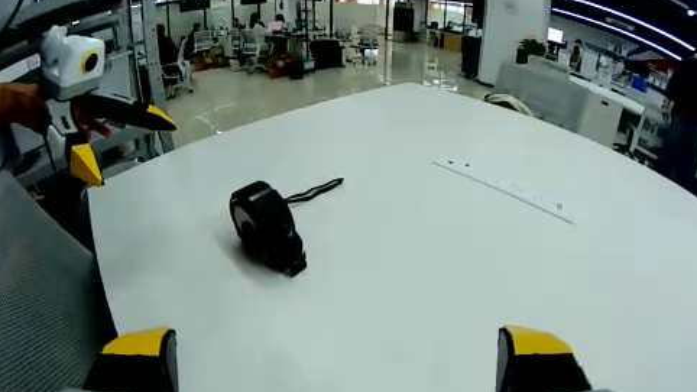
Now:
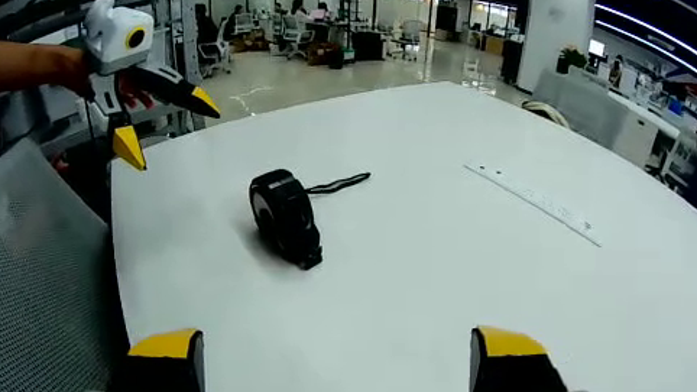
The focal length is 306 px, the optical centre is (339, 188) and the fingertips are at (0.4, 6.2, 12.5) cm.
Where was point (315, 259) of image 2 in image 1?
[300, 265]
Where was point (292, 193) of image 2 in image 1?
[272, 203]
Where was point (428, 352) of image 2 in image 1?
[423, 347]
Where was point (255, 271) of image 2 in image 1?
[241, 281]
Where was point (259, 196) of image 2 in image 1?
[240, 208]
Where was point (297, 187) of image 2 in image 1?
[276, 197]
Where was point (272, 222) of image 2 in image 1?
[255, 232]
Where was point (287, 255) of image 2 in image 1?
[271, 263]
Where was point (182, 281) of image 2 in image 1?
[172, 298]
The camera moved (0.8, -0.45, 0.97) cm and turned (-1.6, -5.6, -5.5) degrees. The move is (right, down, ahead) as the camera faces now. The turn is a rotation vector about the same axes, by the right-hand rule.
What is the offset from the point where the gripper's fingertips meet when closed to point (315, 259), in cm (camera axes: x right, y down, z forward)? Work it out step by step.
Same point in image 1: (300, 265)
Lens distortion: small
With the camera's turn undone = (300, 265) rotated by (1.6, 5.6, 5.5) degrees = (324, 253)
Shift in x = 324 - 315 = 9 px, too small to triangulate
Depth by eye ≈ 32.4 cm
Right of the camera = (x - centre x) × depth / focal length = (315 - 339) × 32.4 / 306 = -2.5 cm
Down from the camera = (y - centre y) × depth / focal length = (259 - 188) × 32.4 / 306 = 7.5 cm
Offset = (right, down, depth) - fingertips = (-2.5, 7.5, 32.4) - (0.4, 6.2, 12.5) = (-2.9, 1.3, 19.9) cm
Between the fingers? no
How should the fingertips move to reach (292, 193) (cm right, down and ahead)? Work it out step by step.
Same point in image 1: (272, 203)
Lens distortion: too large to triangulate
Depth by eye ≈ 31.1 cm
Right of the camera = (x - centre x) × depth / focal length = (292 - 339) × 31.1 / 306 = -4.8 cm
Down from the camera = (y - centre y) × depth / focal length = (193 - 188) × 31.1 / 306 = 0.5 cm
Offset = (right, down, depth) - fingertips = (-4.8, 0.5, 31.1) - (0.4, 6.2, 12.5) = (-5.2, -5.7, 18.6) cm
Between the fingers? no
